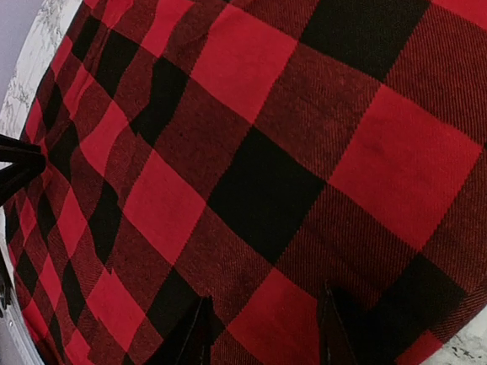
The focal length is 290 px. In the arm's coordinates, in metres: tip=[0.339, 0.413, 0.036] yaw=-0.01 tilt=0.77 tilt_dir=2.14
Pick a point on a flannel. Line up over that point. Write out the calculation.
Flannel: at (260, 132)
Where the gripper would land: (270, 301)
Offset right in the image ~ -0.003 m
Offset up in the image ~ 0.066 m
Image right, in the arm's axes = (cos(yaw), sin(yaw)) = (cos(-0.01), sin(-0.01)) = (1.000, -0.010)
Image up, in the arm's axes = (-sin(yaw), cos(yaw)) = (0.010, 1.000)
Move = offset right * image right + offset up * image up = -0.003 * (1.000, -0.010) + 0.066 * (0.010, 1.000) = (-0.002, 0.066) m
Target = tip + move = (0.339, 0.413) + (-0.002, 0.066) = (0.337, 0.479) m
Distance to move = sqrt((-0.002)**2 + 0.066**2) = 0.066 m
Lined up before the move (within 0.02 m)? 0.066 >= 0.02, so no
